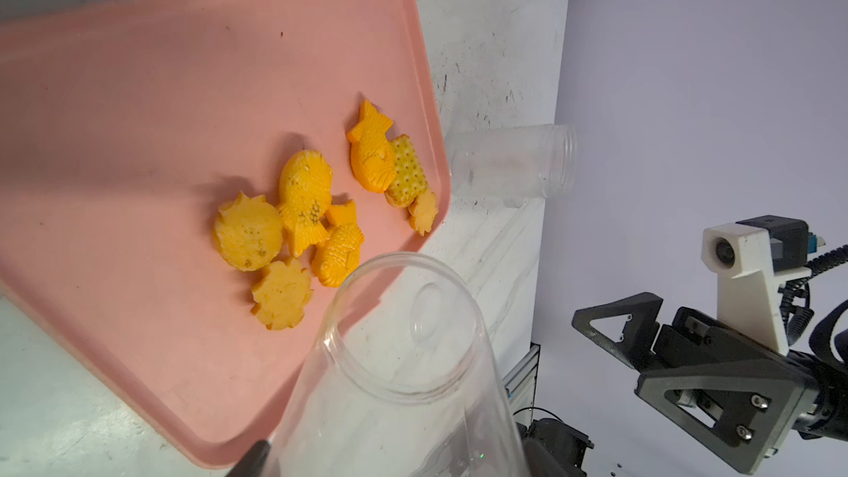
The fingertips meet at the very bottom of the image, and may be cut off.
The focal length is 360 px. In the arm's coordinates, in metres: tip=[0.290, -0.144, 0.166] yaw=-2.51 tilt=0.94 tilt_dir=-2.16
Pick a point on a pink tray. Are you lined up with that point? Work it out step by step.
Pink tray: pixel (120, 139)
Spot straight below the gripper: (385, 452)
Offset right in the image ≈ -0.012 m
Offset up in the image ≈ 0.089 m
Image right, in the arm's axes = (cos(yaw), sin(yaw)) = (cos(-2.51), sin(-2.51)) = (-0.807, -0.590)
Image up, in the arm's axes = (-sin(yaw), cos(yaw)) = (0.590, -0.807)
Move = offset right · image right + offset up · image up = -0.012 · (-0.807, -0.590) + 0.089 · (0.590, -0.807) = (0.062, -0.065) m
Target = tip + move = (0.290, -0.144) + (0.062, -0.065) = (0.352, -0.209) m
Distance to move = √(0.062² + (-0.065)²) = 0.090 m
Lined up (within 0.02 m)? 0.090 ≥ 0.02, so no
